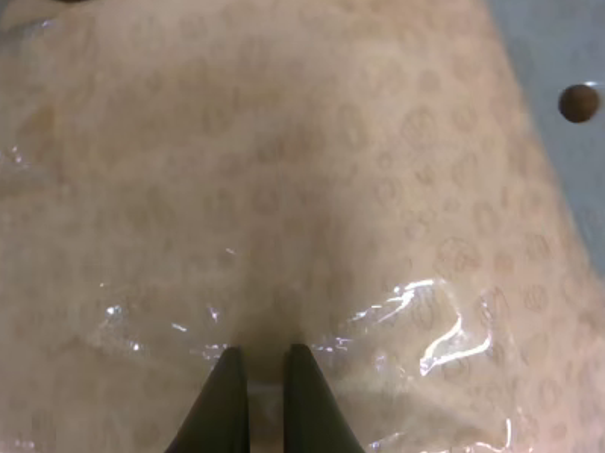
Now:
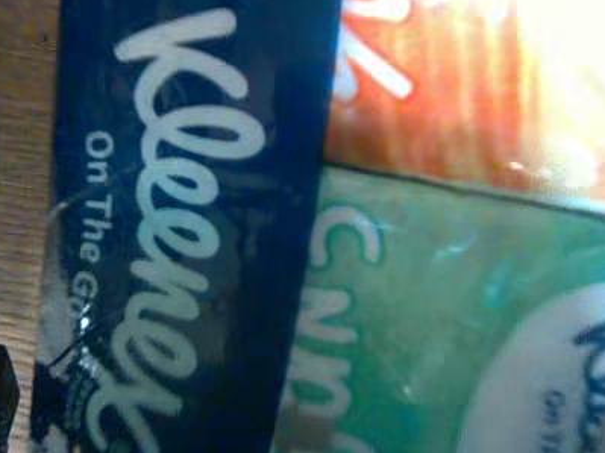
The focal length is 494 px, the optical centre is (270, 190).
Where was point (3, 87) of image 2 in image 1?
out of view
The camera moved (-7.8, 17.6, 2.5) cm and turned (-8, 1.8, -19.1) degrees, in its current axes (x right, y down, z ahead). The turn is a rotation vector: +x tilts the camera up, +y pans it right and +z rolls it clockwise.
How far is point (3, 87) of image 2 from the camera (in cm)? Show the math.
In image 1: out of view, so can't triangulate
Depth by eye ≈ 10.8 cm
